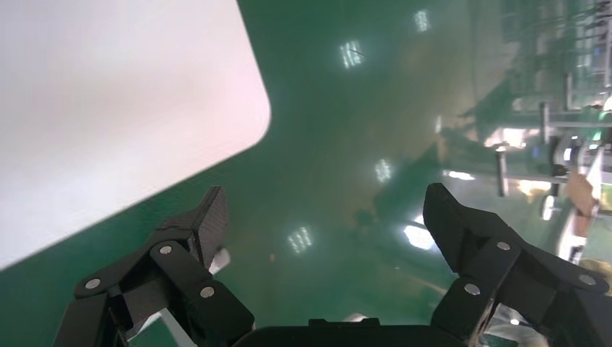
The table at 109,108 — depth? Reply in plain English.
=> Around 329 millimetres.
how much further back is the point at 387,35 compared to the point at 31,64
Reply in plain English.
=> 374 millimetres more distance.
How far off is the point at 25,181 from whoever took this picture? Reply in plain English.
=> It's 289 millimetres away.
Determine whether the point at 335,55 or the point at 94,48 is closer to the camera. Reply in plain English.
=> the point at 94,48
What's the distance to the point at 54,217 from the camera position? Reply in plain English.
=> The camera is 306 millimetres from the point at 54,217.
